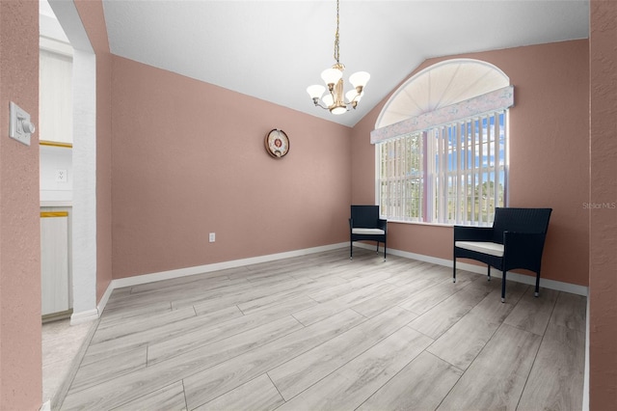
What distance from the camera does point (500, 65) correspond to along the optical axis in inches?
107

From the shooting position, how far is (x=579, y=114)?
87.5 inches

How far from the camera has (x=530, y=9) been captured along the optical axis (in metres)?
2.08

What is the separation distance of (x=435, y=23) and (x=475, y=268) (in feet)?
10.1

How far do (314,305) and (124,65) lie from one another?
3247mm

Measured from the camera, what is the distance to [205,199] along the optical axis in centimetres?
290

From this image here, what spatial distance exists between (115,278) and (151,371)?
169 cm

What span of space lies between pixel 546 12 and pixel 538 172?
5.11 feet

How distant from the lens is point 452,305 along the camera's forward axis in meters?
1.97

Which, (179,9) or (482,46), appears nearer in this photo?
(179,9)

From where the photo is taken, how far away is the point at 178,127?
2.69 metres

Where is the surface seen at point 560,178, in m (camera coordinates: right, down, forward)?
(2.71, -0.28, 2.32)

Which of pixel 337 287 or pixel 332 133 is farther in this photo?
pixel 332 133

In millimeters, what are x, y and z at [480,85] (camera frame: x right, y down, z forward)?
(2359, -1646, 2967)

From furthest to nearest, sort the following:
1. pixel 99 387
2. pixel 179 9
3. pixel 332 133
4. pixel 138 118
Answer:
pixel 332 133, pixel 138 118, pixel 179 9, pixel 99 387

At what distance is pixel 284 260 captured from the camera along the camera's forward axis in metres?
3.51

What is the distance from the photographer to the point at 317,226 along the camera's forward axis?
4039 millimetres

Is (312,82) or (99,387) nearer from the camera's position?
(99,387)

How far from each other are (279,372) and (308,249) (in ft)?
8.85

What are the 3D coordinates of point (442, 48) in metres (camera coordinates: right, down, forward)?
(1.85, -2.17, 3.00)

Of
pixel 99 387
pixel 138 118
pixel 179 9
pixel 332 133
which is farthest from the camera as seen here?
pixel 332 133

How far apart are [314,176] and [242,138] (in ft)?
4.72

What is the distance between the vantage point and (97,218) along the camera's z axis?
182 centimetres
